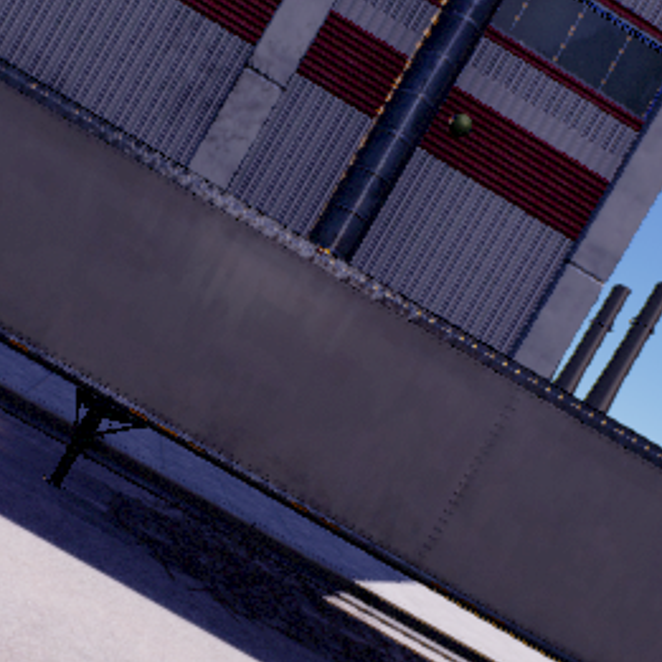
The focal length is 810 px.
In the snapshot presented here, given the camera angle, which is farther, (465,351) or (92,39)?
(92,39)

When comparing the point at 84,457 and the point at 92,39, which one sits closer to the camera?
the point at 84,457

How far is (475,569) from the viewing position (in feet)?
33.2

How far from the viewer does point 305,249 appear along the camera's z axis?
31.7ft

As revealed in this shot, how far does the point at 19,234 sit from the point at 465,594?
22.4ft

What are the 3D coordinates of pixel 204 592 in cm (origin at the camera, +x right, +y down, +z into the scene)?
(-143, 289, 880)

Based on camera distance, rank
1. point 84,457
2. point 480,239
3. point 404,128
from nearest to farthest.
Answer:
point 84,457, point 404,128, point 480,239

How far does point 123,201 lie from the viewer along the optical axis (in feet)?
30.3

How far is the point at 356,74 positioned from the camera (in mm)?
17503

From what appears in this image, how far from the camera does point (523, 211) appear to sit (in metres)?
18.4

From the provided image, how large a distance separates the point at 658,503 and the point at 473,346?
2.94 meters

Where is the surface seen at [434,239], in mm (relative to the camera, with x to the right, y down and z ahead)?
(2077, -1933, 18015)

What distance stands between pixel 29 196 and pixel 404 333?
470cm

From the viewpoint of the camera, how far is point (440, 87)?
16.0 metres

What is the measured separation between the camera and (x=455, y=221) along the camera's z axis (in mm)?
18099

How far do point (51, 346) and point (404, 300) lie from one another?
4202 millimetres

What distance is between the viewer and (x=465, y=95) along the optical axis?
18.0m

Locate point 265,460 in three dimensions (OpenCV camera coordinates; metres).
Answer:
(-0.82, 1.54, 9.61)

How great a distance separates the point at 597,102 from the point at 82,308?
13.5 meters

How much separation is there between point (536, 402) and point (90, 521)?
543 cm

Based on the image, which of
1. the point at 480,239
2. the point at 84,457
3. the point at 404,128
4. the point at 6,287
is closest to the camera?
the point at 6,287

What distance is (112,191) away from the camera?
30.2ft

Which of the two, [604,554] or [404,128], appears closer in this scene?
[604,554]
